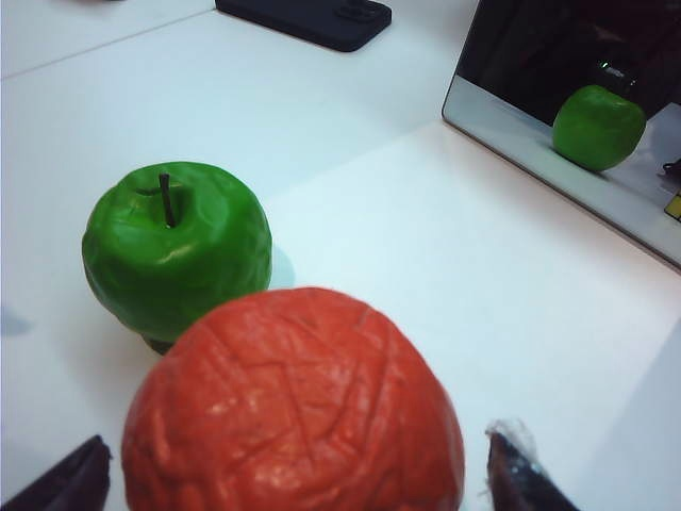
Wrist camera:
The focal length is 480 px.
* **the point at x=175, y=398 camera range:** 0.090 m.
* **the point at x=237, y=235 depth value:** 0.198 m.
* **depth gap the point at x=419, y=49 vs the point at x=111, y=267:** 0.239 m.
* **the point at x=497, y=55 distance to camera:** 0.312 m.
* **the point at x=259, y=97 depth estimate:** 0.377 m.
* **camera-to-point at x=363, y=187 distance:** 0.311 m.
